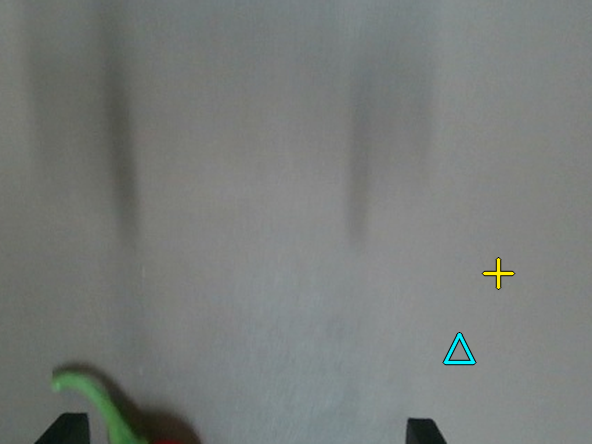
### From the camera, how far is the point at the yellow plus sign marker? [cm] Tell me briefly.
Close to 23.1 centimeters.

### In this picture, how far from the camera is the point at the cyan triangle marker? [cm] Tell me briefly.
Roughly 23.8 centimeters from the viewpoint.

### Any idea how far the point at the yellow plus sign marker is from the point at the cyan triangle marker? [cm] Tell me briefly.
I get 3.7 centimeters.

